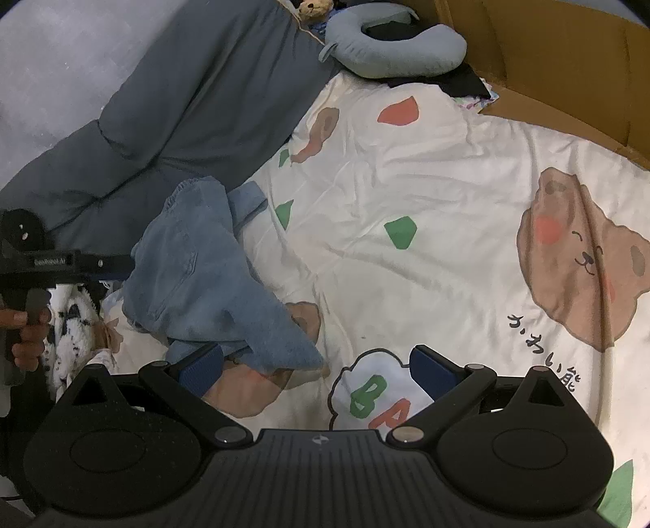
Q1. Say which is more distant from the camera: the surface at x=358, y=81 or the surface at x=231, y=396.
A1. surface at x=358, y=81

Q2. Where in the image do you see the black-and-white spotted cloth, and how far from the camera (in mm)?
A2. x=73, y=324, 455 millimetres

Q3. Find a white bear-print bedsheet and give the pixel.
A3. x=426, y=195

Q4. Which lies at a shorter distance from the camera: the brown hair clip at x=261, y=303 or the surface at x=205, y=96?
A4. Not in frame.

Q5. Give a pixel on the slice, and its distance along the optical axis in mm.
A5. Slice not visible.

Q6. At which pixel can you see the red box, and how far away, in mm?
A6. Not in view.

